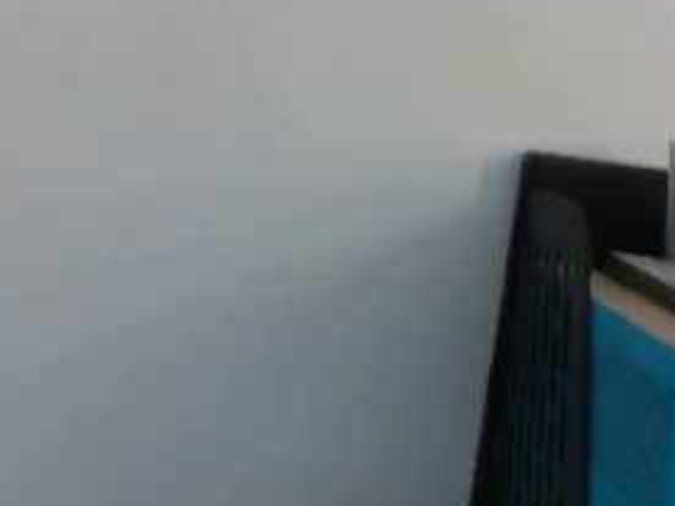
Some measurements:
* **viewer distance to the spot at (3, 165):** 591 millimetres.
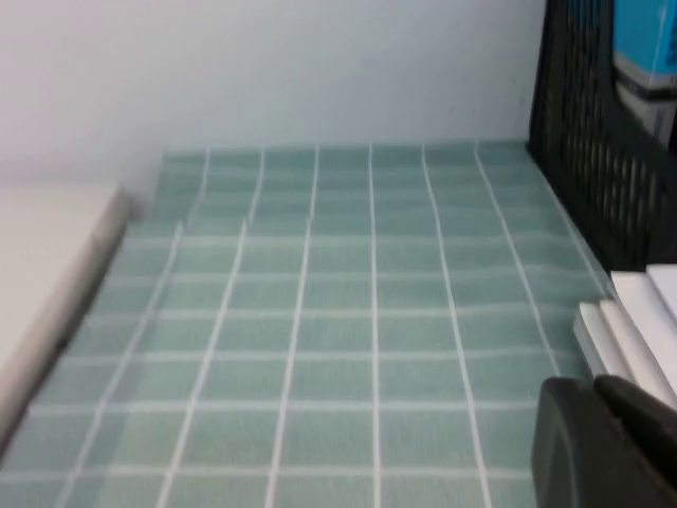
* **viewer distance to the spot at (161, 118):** 603 millimetres.
